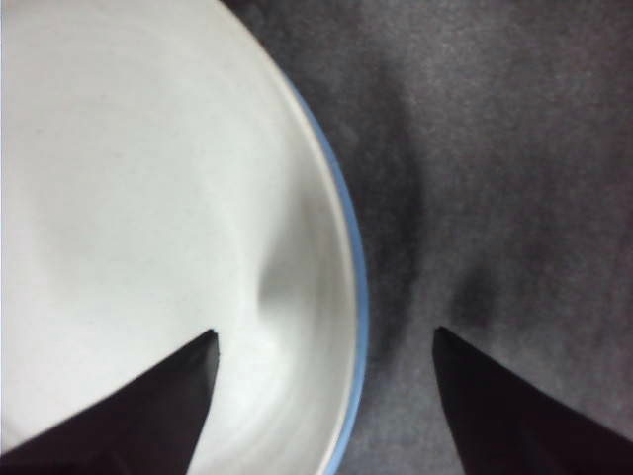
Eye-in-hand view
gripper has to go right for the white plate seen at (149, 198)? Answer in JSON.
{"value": false}
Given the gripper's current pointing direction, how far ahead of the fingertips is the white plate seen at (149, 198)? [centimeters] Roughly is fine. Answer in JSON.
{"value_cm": 5}
